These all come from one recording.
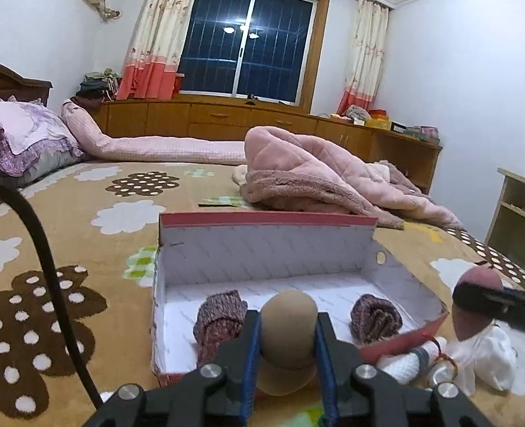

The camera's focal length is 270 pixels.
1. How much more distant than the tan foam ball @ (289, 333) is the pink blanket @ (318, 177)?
45.6 cm
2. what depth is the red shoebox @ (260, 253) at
32.0 cm
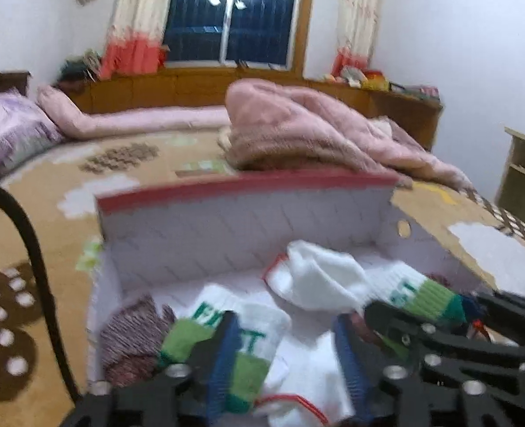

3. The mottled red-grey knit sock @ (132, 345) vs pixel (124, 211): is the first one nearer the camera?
yes
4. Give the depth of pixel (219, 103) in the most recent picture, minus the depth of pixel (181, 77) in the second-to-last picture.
-34.8 cm
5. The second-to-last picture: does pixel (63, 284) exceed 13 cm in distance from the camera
yes
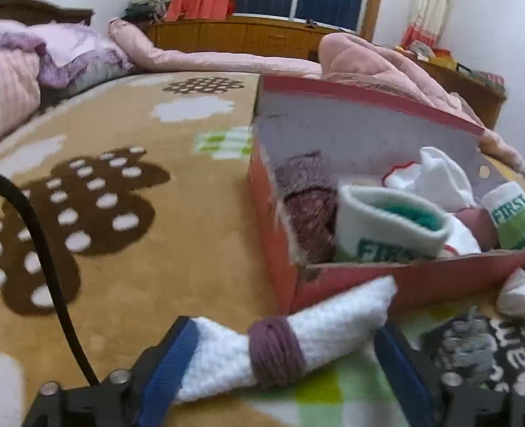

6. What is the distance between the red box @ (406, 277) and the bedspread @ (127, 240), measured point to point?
16.9 cm
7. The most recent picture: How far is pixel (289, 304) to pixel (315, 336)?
2.4 cm
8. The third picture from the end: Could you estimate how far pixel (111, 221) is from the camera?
47.7 cm
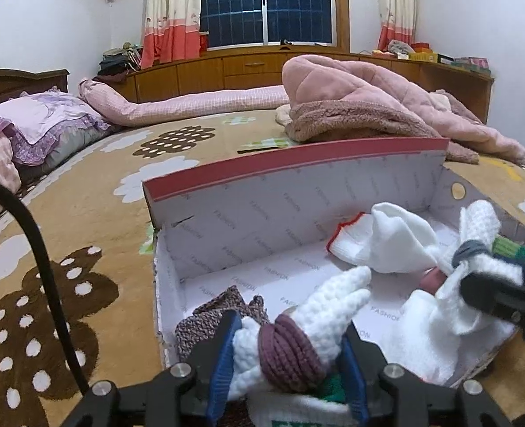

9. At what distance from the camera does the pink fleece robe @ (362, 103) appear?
41.1 cm
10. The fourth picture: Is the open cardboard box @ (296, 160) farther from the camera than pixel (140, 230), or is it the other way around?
pixel (140, 230)
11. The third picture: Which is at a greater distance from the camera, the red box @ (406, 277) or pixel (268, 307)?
pixel (268, 307)
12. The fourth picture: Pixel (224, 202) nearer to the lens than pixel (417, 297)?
no
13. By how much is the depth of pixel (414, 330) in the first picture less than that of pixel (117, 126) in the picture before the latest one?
19.0 cm
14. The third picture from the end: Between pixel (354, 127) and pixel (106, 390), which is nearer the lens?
pixel (106, 390)
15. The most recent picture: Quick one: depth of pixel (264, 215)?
20.2 cm
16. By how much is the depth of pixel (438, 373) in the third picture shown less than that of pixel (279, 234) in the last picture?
15.2 cm
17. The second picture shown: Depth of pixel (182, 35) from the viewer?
226.9 cm
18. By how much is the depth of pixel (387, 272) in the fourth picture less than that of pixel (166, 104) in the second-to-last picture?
31.8 cm
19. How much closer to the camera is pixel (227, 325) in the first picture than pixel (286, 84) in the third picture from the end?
202.2 cm
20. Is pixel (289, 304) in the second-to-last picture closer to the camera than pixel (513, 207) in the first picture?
yes
